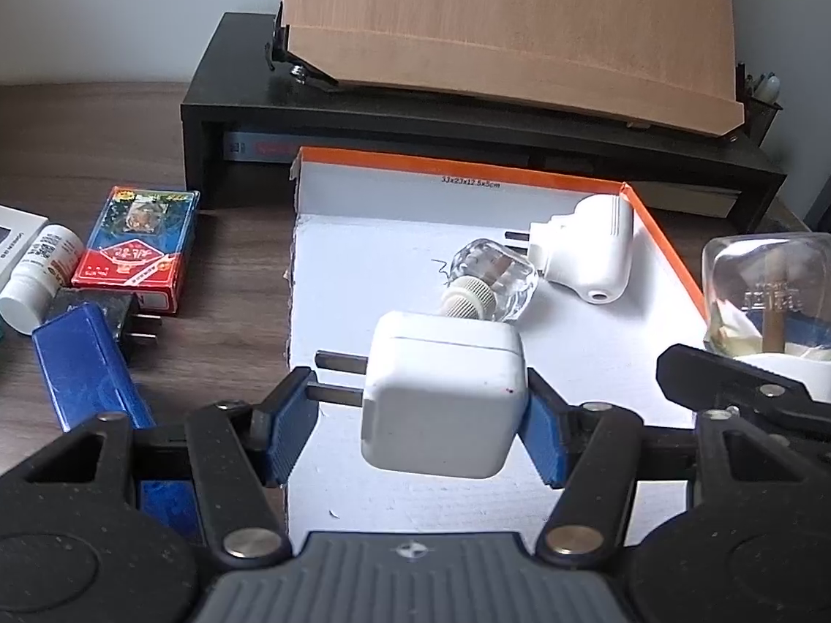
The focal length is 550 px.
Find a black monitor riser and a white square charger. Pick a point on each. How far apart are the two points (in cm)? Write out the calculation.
Black monitor riser: pixel (243, 107), depth ≈ 29.9 cm
White square charger: pixel (445, 400), depth ≈ 12.5 cm
Difference across the image ≈ 16.0 cm
Depth difference = 29.9 - 12.5 = 17.4 cm
Total distance = sqrt(difference across the image^2 + depth difference^2) = sqrt(16.0^2 + 17.4^2) = 23.6 cm
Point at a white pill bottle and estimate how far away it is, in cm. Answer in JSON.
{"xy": [35, 283], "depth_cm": 22.8}
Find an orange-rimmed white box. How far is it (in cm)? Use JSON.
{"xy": [653, 235], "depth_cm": 33.6}
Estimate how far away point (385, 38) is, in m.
0.33
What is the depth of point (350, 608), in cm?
4.9
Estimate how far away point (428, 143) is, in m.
0.34
